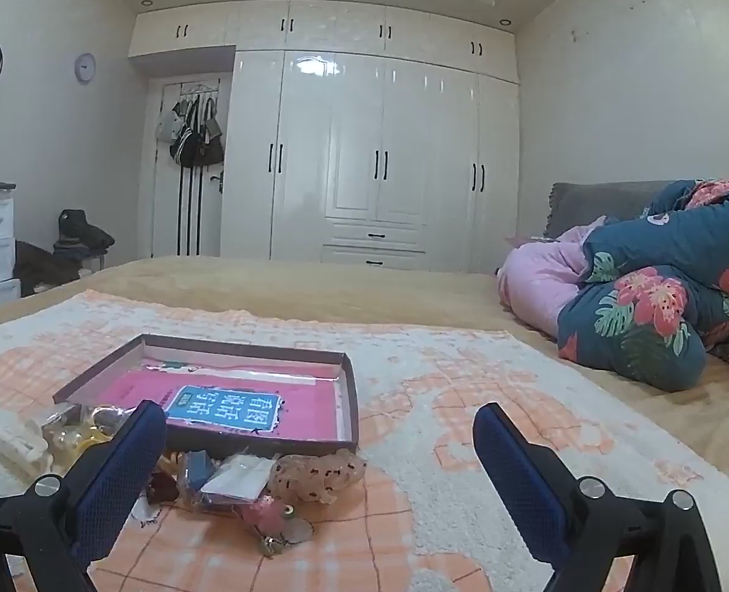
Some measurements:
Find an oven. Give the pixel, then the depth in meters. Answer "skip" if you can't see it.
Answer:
skip
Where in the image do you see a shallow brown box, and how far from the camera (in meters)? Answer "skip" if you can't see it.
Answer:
351,390, 0.423 m
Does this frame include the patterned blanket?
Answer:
yes
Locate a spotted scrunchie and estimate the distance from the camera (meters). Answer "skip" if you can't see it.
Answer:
317,473, 0.257 m
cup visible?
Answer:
no
